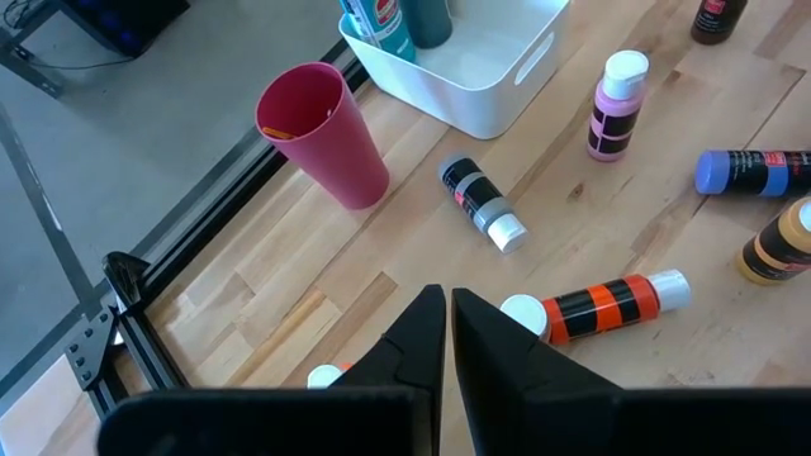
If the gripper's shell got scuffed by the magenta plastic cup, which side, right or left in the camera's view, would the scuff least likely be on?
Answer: right
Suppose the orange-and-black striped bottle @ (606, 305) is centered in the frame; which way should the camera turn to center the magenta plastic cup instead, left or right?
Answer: left
